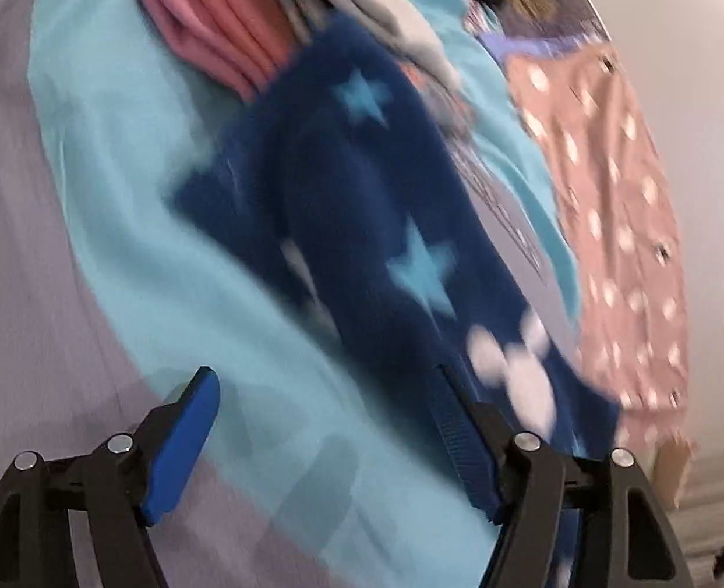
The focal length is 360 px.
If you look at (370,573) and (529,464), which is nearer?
(529,464)

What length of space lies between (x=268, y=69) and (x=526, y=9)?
970mm

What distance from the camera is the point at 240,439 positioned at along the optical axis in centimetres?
10.5

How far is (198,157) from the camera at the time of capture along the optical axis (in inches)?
5.86

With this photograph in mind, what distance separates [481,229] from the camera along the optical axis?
0.207 metres

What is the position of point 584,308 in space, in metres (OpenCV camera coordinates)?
(0.481, 0.036, 0.666)

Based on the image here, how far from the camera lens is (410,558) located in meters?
0.118

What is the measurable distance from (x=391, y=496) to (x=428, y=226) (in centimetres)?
13.0

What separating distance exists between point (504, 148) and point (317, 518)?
0.485 meters

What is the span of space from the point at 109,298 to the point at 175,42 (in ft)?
0.486

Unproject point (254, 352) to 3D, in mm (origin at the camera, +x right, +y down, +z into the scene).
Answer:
(-39, 22, 127)

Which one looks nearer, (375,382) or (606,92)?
(375,382)

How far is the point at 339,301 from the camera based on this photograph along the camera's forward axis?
0.498ft

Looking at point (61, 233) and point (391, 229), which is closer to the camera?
point (61, 233)

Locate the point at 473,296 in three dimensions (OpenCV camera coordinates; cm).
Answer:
(6.3, 0.1, 19.8)

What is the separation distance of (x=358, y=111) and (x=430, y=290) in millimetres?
94

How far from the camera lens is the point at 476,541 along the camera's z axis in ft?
0.460

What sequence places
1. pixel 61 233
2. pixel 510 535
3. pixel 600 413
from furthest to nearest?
pixel 600 413, pixel 61 233, pixel 510 535

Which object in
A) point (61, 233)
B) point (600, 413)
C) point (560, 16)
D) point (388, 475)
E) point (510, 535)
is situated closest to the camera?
point (510, 535)

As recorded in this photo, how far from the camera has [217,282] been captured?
13.1cm

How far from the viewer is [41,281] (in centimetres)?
8.0

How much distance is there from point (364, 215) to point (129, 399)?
0.117m

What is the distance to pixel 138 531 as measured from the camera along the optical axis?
0.042 meters
